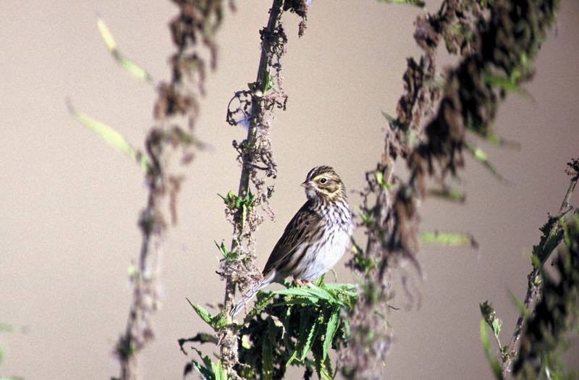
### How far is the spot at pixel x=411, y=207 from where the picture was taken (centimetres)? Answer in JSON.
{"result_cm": 79.9}

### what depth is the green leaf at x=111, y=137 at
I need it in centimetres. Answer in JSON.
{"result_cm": 75.5}

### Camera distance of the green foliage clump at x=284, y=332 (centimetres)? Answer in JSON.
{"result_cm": 113.4}

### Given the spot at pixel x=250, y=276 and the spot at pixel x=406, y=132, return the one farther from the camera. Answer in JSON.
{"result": "spot at pixel x=250, y=276"}

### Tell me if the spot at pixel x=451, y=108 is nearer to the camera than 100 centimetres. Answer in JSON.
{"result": true}

